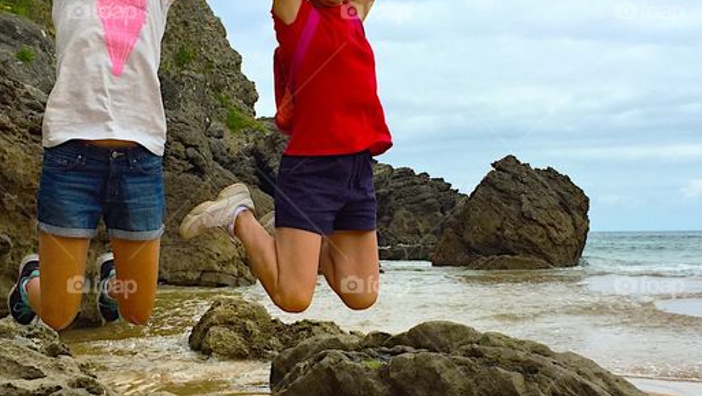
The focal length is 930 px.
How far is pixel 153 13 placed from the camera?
12.8 ft

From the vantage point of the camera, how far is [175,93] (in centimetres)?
4002

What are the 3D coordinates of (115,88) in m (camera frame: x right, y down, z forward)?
(-0.93, -0.43, 3.70)

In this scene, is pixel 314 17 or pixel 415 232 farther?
pixel 415 232

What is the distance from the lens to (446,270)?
39.0 metres

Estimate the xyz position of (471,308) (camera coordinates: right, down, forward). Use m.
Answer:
(2.78, 2.56, 21.29)

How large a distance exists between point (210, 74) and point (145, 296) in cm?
5963

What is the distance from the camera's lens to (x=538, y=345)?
8809mm

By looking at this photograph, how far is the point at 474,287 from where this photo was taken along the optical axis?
28777 mm

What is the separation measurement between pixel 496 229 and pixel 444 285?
527 inches

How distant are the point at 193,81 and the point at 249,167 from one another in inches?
259

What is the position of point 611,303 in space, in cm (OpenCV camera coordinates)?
(644, 261, 2286)

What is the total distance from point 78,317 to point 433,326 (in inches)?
310

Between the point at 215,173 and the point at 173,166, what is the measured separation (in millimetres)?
2672

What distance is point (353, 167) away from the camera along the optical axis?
13.7 ft

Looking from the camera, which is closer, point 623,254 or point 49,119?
point 49,119

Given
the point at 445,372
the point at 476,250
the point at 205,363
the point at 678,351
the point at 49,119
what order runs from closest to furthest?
the point at 49,119
the point at 445,372
the point at 205,363
the point at 678,351
the point at 476,250

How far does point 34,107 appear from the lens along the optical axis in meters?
12.6

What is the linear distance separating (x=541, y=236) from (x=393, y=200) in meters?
19.5

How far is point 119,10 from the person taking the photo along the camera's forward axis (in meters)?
3.78

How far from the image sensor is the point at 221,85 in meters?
64.4

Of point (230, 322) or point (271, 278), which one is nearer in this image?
point (271, 278)

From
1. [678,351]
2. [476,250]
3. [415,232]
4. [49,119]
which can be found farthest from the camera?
[415,232]
